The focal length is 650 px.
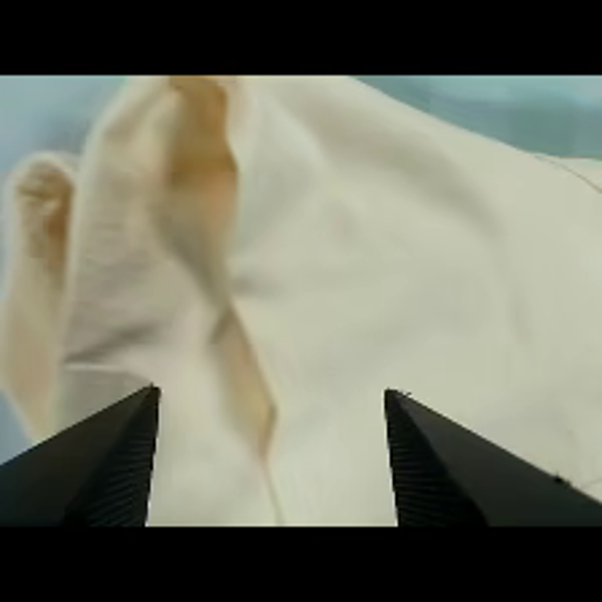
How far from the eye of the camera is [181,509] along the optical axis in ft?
0.699

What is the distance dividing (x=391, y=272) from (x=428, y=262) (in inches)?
0.68

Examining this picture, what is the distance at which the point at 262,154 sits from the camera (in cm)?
21.4

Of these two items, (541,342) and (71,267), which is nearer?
(71,267)

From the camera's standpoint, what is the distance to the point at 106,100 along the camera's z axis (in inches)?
7.57

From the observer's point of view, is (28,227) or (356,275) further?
(356,275)

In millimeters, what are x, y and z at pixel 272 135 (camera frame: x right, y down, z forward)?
(-3, -59, 216)

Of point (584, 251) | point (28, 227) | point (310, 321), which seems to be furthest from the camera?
point (584, 251)

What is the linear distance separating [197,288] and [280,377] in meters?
0.043

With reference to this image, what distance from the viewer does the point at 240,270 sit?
0.215m

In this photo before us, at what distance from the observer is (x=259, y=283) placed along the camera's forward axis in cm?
21.8

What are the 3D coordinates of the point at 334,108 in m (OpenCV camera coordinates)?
(0.019, -0.071, 0.227)

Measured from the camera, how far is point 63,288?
7.59 inches

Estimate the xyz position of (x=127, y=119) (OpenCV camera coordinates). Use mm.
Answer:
(-46, -58, 195)

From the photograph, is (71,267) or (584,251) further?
(584,251)

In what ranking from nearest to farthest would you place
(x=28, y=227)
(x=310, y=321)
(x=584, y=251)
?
(x=28, y=227)
(x=310, y=321)
(x=584, y=251)

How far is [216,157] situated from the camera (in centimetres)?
20.9

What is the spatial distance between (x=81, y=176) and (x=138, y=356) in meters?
0.057

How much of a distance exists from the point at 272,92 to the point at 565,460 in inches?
8.08

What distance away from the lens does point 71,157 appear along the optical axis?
0.189 m

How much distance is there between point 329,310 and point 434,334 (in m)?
0.048

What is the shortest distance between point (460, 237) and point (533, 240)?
3.9 cm

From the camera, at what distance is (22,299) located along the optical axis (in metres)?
0.188
